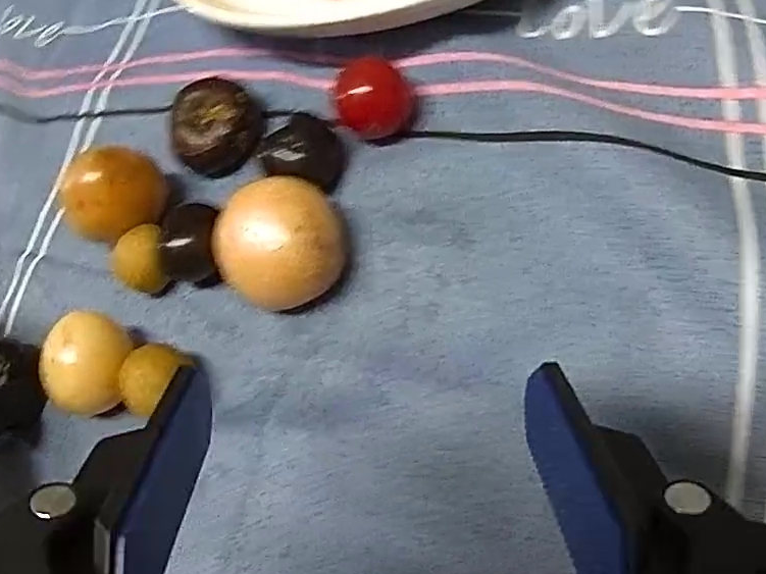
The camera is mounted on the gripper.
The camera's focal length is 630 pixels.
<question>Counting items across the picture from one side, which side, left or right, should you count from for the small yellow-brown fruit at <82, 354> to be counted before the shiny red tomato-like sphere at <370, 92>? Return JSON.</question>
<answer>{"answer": "left"}</answer>
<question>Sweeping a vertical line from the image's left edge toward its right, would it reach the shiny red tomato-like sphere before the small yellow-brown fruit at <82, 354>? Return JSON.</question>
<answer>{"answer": "no"}</answer>
